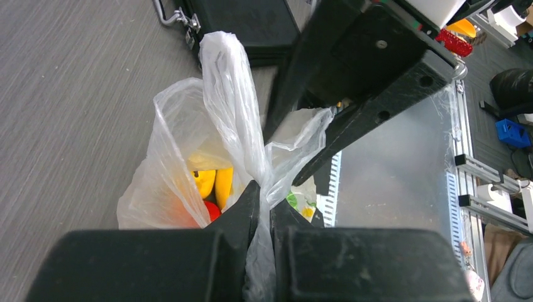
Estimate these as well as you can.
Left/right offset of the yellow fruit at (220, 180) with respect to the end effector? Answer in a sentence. My estimate is 6.3 centimetres left.
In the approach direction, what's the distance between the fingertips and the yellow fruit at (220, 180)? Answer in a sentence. It's 14.2 centimetres.
